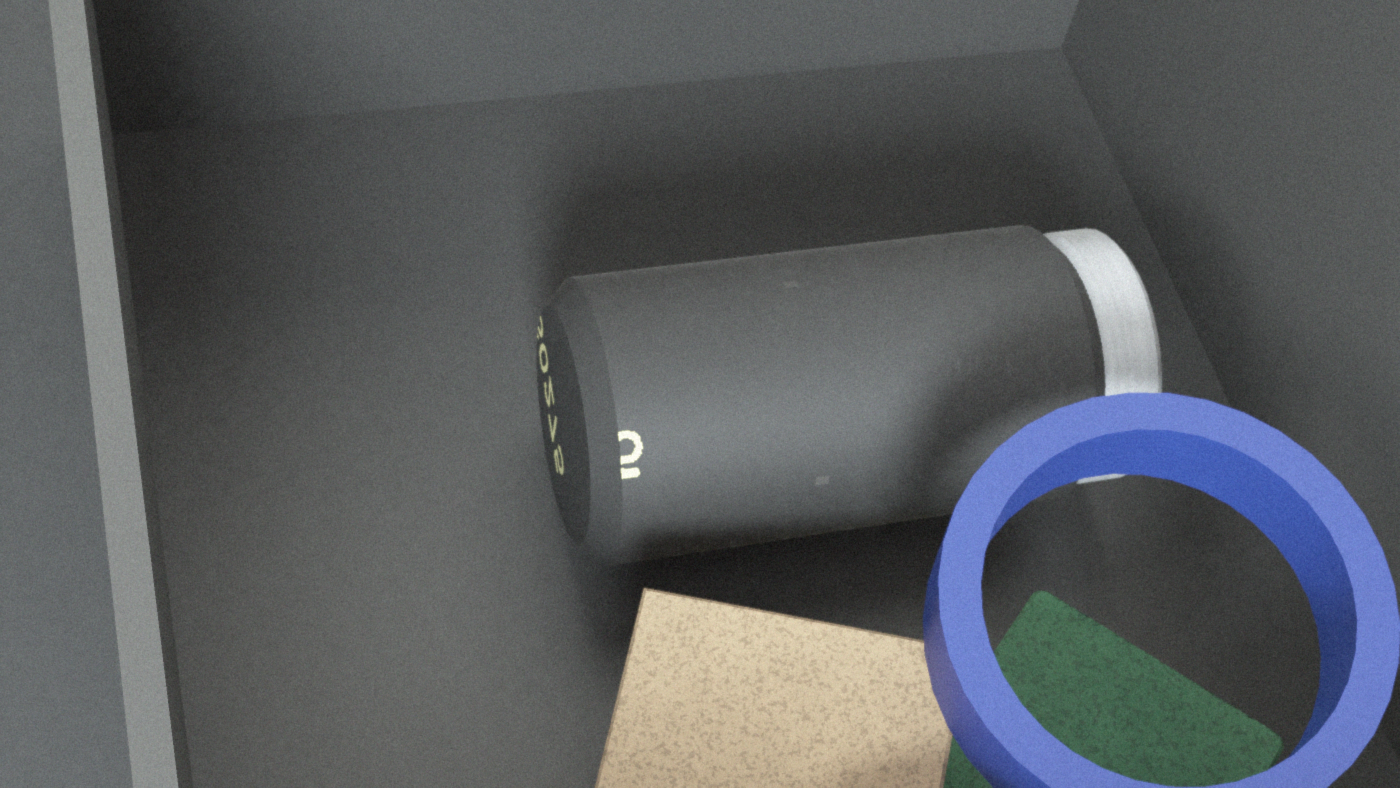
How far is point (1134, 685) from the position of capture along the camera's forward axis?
0.486m

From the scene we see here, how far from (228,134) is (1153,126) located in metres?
0.263

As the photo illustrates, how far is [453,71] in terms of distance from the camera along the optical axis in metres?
0.588

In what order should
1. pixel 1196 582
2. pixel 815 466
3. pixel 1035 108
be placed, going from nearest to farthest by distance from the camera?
1. pixel 815 466
2. pixel 1196 582
3. pixel 1035 108

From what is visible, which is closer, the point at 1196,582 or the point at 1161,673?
the point at 1161,673

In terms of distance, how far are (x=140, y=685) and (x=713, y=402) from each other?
19.4 cm

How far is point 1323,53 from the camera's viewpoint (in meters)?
0.505

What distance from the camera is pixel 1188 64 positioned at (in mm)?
570

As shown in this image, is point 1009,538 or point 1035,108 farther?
point 1035,108

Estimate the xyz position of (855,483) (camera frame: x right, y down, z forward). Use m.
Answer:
(0.037, 0.021, 0.485)

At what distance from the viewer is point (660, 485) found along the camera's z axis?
0.470m

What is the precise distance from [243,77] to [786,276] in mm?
177

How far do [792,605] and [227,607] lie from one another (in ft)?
0.452

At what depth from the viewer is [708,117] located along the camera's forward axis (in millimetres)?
608

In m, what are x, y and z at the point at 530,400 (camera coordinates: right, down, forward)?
(-0.044, 0.002, 0.541)

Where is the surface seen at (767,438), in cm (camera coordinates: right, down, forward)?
(1.5, 1.0, 47.3)

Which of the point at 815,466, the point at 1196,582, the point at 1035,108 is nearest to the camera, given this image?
the point at 815,466

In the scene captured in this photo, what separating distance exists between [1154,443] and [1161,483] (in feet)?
0.389

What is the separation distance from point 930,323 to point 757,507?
59 millimetres

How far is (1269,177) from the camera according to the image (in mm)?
537

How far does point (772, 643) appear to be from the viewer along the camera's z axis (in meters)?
0.438

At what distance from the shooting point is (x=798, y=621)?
440 millimetres
